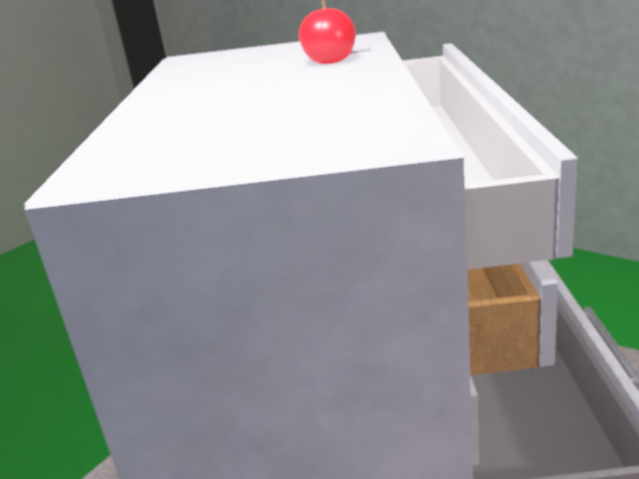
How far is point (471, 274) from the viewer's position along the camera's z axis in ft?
2.279

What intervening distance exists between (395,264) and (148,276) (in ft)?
0.576

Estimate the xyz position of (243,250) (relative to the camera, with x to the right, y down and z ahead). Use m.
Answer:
(-0.053, 0.007, 0.467)

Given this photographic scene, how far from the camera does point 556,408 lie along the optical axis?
790mm

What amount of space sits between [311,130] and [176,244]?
5.79 inches

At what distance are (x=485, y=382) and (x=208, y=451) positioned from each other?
16.87 inches

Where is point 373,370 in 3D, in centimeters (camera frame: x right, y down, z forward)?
(4.2, 10.2, 51.5)

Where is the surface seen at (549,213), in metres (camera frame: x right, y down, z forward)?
(0.172, -0.020, 0.490)

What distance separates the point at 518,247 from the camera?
50.2 centimetres

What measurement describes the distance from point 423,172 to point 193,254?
16.9 centimetres

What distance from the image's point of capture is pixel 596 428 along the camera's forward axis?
2.468 feet

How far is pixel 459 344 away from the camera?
0.506 metres

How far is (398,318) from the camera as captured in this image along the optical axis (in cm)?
49.5

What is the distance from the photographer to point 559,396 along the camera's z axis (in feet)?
2.649

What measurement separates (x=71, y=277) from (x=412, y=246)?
0.789ft

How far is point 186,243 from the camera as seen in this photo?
464 mm

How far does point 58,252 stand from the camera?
0.465 meters
